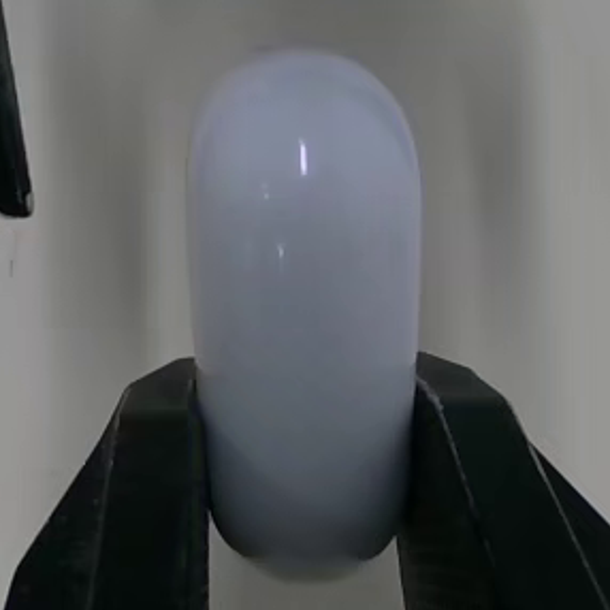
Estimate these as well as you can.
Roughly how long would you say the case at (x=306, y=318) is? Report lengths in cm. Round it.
5 cm.
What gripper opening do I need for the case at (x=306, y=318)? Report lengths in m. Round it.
0.02 m.
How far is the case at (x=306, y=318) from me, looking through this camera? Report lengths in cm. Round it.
7 cm.
